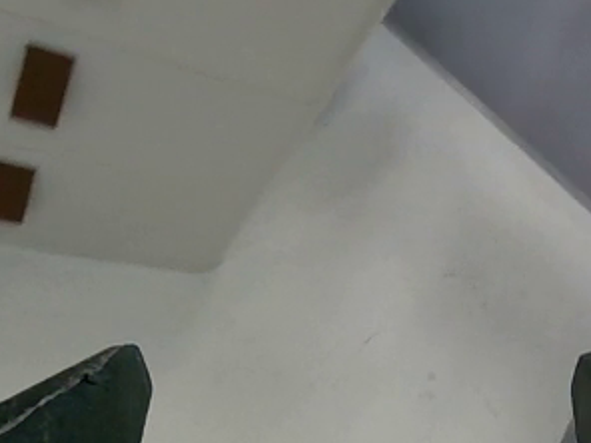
In terms of distance to the camera, between the spot at pixel (x=16, y=230) and the spot at pixel (x=230, y=48) the larger belongs to the spot at pixel (x=16, y=230).
As the crow flies, the spot at pixel (x=16, y=230) to the spot at pixel (x=200, y=414) is 14 cm.
The spot at pixel (x=428, y=94) is at a depth of 76 cm.
Relative to the camera, the spot at pixel (x=244, y=306) sits at a depth of 50 cm.
From where the picture was taken, the spot at pixel (x=214, y=166) is about 42 cm away.
